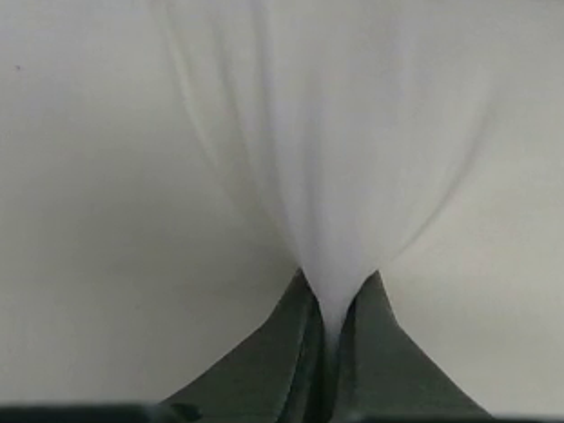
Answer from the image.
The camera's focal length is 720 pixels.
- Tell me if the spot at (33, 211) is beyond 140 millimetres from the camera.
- Yes
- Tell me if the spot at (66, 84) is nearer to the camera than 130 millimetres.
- No
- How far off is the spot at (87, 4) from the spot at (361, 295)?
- About 185 millimetres
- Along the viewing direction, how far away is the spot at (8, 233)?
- About 263 millimetres
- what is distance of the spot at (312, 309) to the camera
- About 114 millimetres
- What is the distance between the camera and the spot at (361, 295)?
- About 121 millimetres
